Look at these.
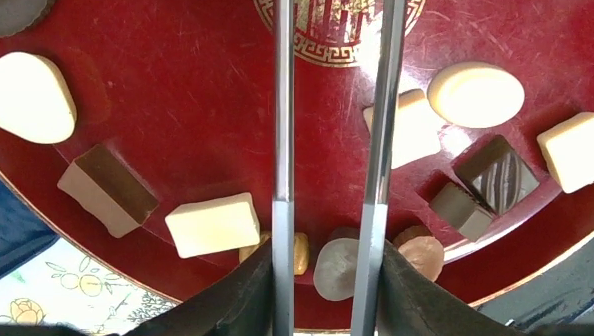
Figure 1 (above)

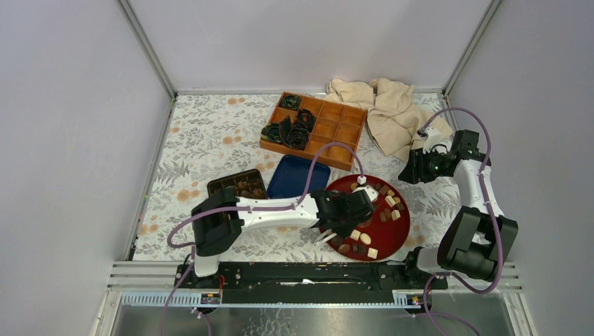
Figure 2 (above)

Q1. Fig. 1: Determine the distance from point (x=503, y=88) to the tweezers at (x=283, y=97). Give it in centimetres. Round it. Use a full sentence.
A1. Taking depth into account, point (x=503, y=88) and the tweezers at (x=283, y=97) are 10 cm apart.

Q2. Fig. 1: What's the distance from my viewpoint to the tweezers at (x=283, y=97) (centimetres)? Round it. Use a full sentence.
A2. The tweezers at (x=283, y=97) are at a depth of 12 cm.

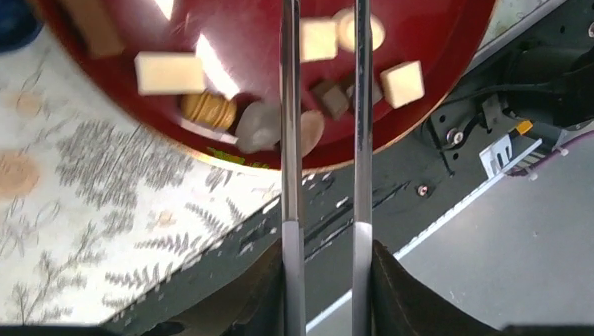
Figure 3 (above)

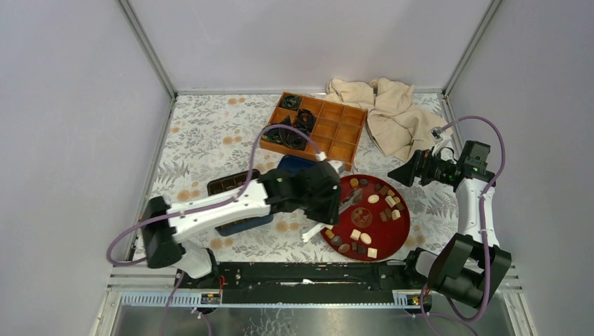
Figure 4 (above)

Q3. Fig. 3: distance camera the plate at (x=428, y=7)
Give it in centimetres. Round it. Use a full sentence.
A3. Looking through the camera, the plate at (x=428, y=7) is about 32 cm away.

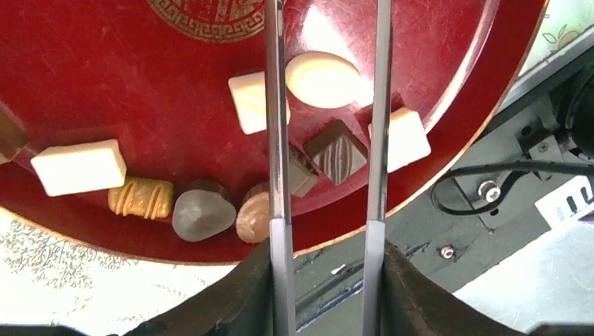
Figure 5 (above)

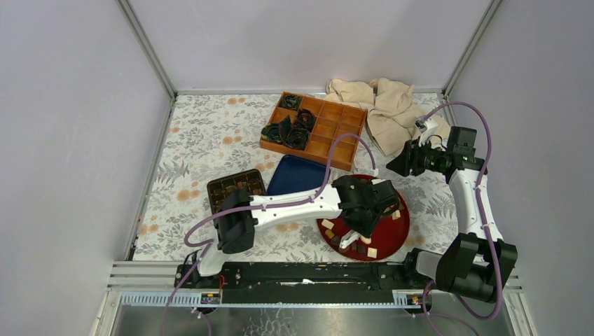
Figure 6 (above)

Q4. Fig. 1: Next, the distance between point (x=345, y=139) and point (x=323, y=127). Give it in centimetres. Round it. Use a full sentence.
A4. Going straight from point (x=345, y=139) to point (x=323, y=127) covers 1 cm.

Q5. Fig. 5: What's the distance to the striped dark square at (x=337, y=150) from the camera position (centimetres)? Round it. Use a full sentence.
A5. The striped dark square at (x=337, y=150) is at a depth of 23 cm.

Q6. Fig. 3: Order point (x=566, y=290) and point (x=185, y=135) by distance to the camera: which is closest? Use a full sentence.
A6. Of point (x=566, y=290) and point (x=185, y=135), the camera is closer to point (x=185, y=135).

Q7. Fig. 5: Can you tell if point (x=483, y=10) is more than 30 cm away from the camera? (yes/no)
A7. No

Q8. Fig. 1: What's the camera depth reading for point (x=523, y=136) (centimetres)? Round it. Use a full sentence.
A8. The range from the camera to point (x=523, y=136) is 19 cm.

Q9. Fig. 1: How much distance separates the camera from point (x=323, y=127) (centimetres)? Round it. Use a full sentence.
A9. In camera coordinates, point (x=323, y=127) has a depth of 19 cm.

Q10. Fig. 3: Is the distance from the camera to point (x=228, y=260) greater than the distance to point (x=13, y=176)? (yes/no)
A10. Yes

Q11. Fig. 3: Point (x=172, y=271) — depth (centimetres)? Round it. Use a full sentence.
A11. The camera sees point (x=172, y=271) at a depth of 31 cm.

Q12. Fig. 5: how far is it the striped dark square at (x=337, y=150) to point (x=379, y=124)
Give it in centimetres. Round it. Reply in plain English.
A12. Straight-line distance, the striped dark square at (x=337, y=150) to point (x=379, y=124): 11 cm.

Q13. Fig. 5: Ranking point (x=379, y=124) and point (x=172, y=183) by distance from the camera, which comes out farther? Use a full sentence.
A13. Between point (x=172, y=183) and point (x=379, y=124), the one that lies farther from the camera is point (x=172, y=183).

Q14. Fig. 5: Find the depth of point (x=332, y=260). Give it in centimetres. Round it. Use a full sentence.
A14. Measured from the camera, point (x=332, y=260) is 28 cm away.

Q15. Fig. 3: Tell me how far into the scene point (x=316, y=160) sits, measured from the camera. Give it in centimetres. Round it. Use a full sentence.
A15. The range from the camera to point (x=316, y=160) is 30 cm.

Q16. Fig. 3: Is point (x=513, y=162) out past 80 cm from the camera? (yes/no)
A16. No

